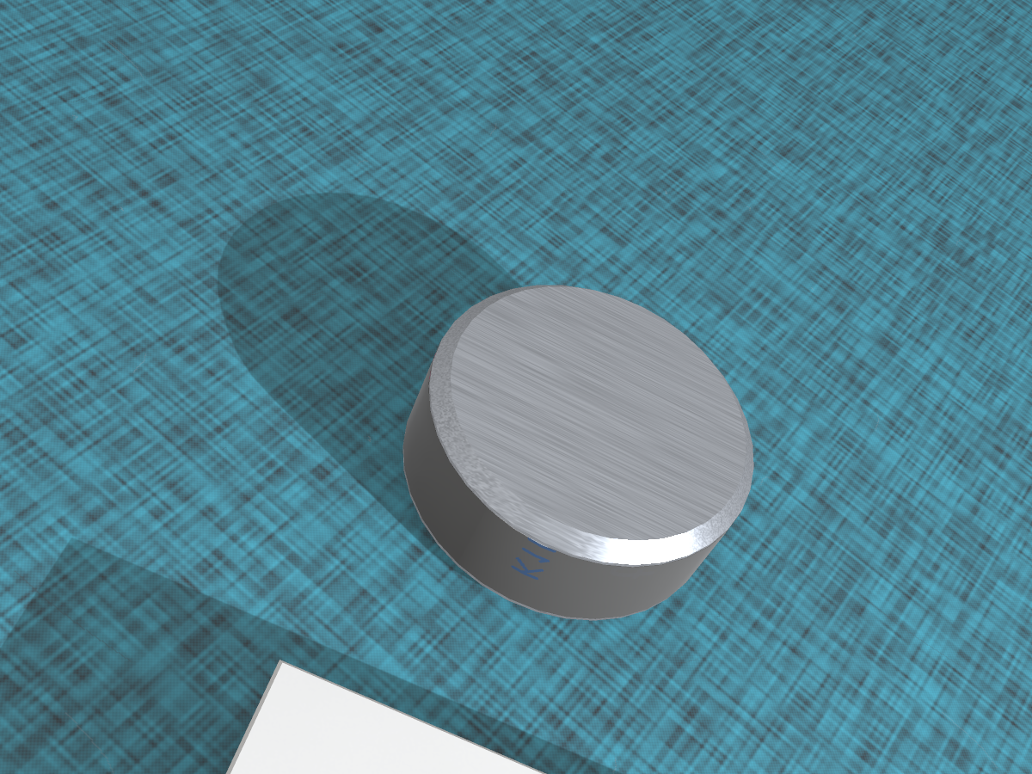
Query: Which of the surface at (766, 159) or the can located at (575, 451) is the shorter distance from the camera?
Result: can located at (575, 451)
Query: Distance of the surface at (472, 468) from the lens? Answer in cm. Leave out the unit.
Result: 31.0
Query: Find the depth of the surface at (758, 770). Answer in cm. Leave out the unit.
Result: 32.3
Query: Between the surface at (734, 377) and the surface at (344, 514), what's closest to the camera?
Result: surface at (344, 514)
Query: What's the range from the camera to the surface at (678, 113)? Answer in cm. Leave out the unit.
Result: 47.6
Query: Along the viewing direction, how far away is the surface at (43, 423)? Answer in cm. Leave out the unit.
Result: 32.1
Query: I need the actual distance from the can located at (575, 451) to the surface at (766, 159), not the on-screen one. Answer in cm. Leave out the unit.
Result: 19.6
